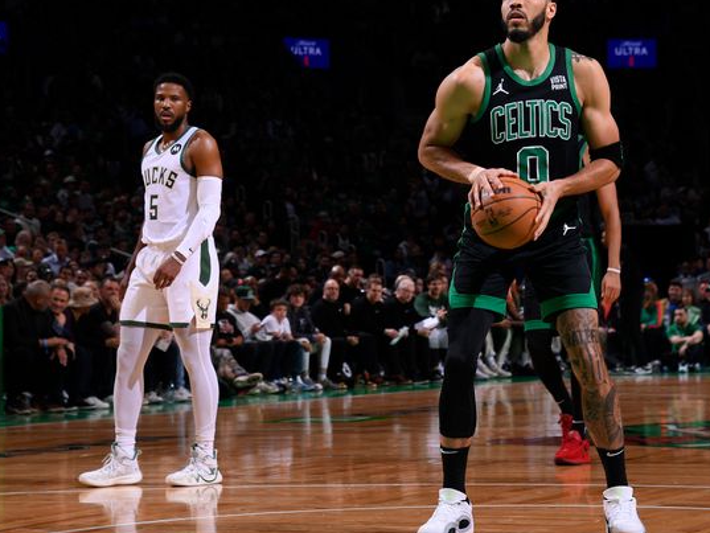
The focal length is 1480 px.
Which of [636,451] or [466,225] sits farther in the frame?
[636,451]

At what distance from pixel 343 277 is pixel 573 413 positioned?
1026 cm

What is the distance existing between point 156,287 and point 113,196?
14.9m

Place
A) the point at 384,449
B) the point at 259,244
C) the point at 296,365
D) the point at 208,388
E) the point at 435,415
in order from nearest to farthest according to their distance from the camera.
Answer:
1. the point at 208,388
2. the point at 384,449
3. the point at 435,415
4. the point at 296,365
5. the point at 259,244

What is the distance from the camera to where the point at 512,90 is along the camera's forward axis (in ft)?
18.4

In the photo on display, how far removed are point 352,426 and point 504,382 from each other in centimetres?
689

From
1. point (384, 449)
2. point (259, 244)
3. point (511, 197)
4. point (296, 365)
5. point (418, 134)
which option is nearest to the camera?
point (511, 197)

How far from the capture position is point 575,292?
5.62 meters

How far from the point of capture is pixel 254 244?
2242 centimetres

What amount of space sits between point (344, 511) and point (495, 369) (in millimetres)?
13806

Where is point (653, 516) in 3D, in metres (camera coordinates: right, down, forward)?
(1.22, 1.02, 6.04)

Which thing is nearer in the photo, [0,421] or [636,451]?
[636,451]

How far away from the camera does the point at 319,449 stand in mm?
9710

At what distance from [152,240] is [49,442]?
10.6 ft

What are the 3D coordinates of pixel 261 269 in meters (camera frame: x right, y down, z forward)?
(-1.32, 0.04, 20.88)

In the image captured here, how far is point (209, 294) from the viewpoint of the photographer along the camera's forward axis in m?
7.95

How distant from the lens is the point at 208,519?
20.7 ft

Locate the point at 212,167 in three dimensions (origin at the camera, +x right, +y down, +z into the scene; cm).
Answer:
(-76, -53, 789)

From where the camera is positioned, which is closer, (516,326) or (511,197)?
(511,197)

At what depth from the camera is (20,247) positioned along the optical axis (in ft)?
54.8

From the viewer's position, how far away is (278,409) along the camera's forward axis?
14.1 m

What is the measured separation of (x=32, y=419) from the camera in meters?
13.2

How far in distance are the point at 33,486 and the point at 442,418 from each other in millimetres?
3024
